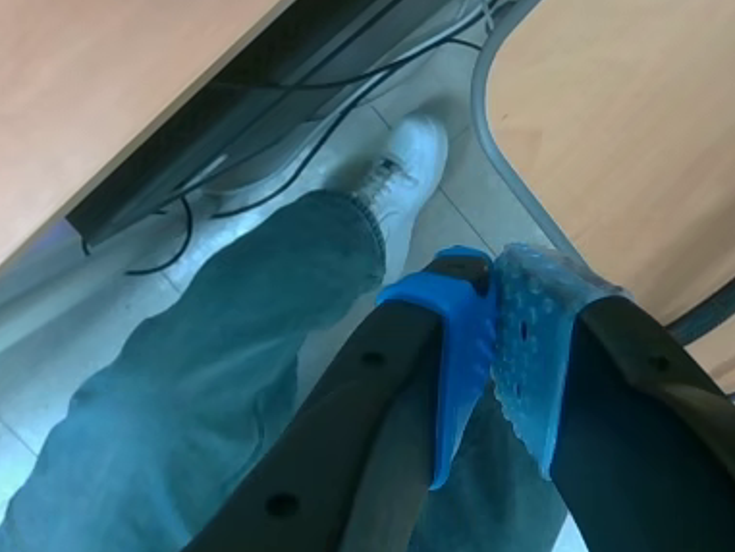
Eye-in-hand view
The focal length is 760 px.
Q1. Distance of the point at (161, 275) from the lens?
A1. Approx. 126.3 cm

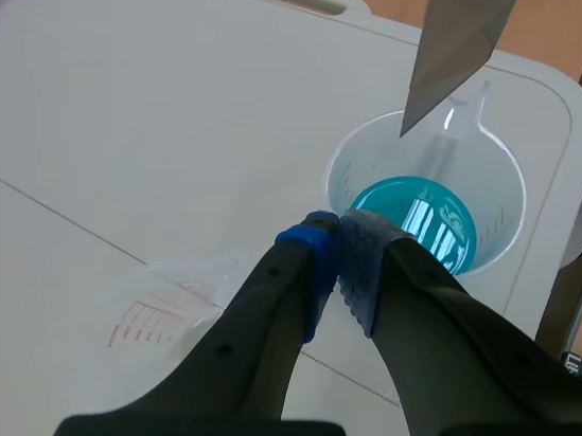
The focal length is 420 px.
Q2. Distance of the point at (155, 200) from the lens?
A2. Approx. 31.2 cm

